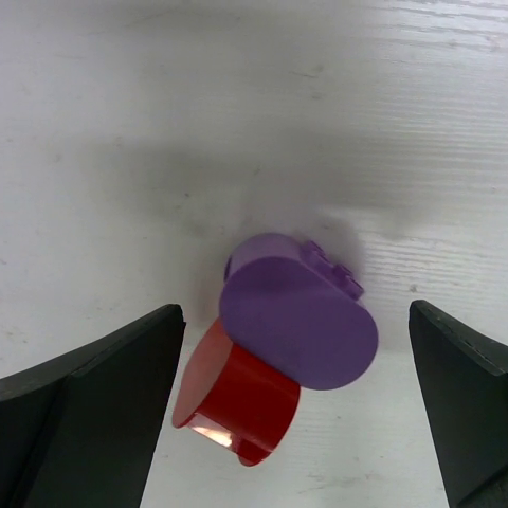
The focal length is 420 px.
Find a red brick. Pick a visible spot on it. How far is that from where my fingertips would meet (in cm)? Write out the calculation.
Where the fingertips would meet: at (295, 311), depth ≈ 14.9 cm
Red brick: at (239, 402), depth ≈ 14.2 cm
Forward = object depth - fingertip depth = 14.2 - 14.9 = -0.7 cm
Right of the fingertips ≈ -1.9 cm
Down from the fingertips ≈ 3.0 cm
Straight-line distance = sqrt(forward^2 + right^2 + down^2) = sqrt((-0.7)^2 + (-1.9)^2 + 3.0^2) = 3.6 cm
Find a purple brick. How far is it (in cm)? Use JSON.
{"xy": [297, 323], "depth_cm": 14.4}
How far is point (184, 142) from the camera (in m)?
0.156
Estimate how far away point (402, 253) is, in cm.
17.5
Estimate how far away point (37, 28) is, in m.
0.139
